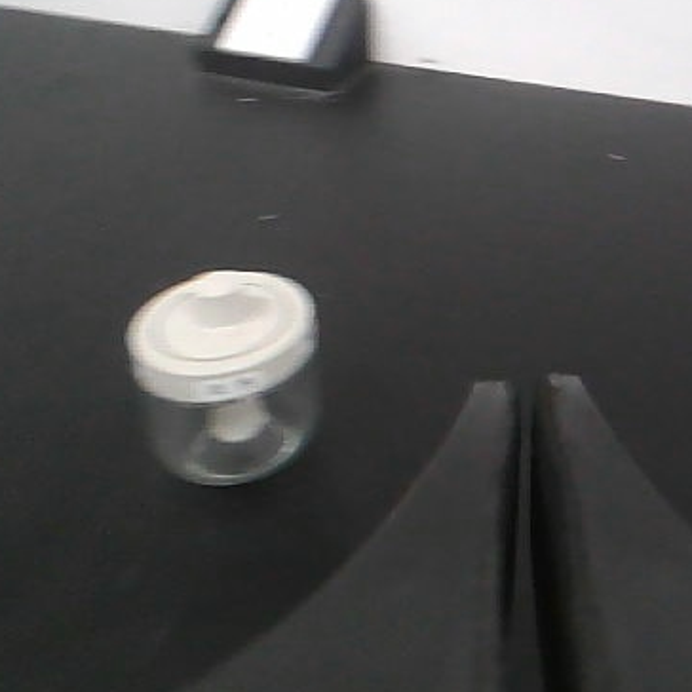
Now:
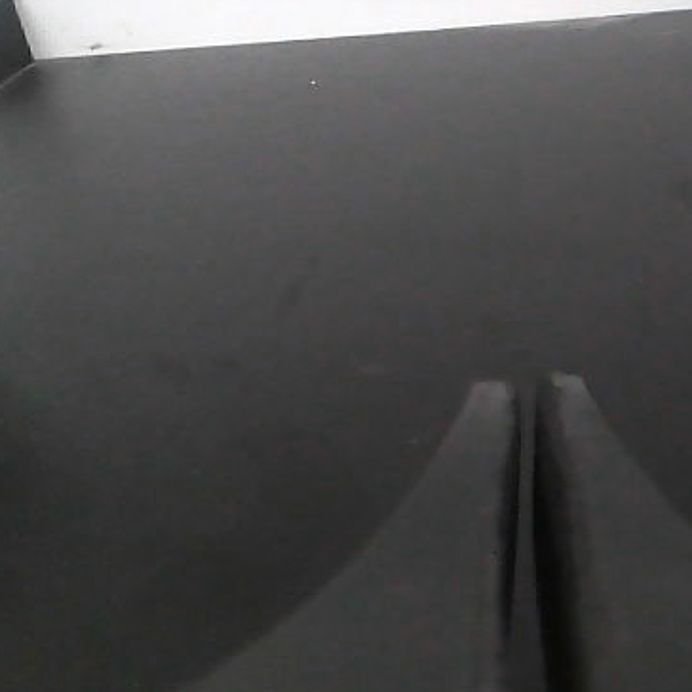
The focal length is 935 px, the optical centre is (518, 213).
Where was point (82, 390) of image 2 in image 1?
[384, 483]
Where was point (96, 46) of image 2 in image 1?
[428, 60]
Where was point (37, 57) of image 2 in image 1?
[375, 60]
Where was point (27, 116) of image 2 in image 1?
[364, 131]
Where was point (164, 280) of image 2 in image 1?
[462, 373]
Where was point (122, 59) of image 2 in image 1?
[449, 79]
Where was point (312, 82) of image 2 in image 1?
[618, 156]
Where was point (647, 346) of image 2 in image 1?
out of view
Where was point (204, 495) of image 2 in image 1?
hidden
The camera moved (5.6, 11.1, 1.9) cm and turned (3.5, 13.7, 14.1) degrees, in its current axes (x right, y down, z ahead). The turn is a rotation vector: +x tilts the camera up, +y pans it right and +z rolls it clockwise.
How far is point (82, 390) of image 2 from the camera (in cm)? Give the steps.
Match in image 1: (384, 483)
Lens distortion: small
Corrected for the turn = (384, 483) rotated by (-3.5, -13.7, -14.1) degrees = (225, 619)
Shift in y = 619 - 390 = 229 px
Pixels from centre = 619 - 213 = 406 px
Depth = (focal length * move down - pixels from centre * move ahead) / shift = (935 * 11.1 - 406 * 1.9) / 229 = (10378.5 - 771.4) / 229 = 9607.1 / 229 = 42.0 cm
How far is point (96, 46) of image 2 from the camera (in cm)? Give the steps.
Match in image 1: (428, 60)
Lens distortion: small
Corrected for the turn = (428, 60) rotated by (-3.5, -13.7, -14.1) degrees = (166, 167)
Shift in y = 167 - 46 = 121 px
Pixels from centre = 167 - 213 = -46 px
Depth = (focal length * move down - pixels from centre * move ahead) / shift = (935 * 11.1 - (-46) * 1.9) / 121 = (10378.5 - (-87.4)) / 121 = 10465.9 / 121 = 86.5 cm
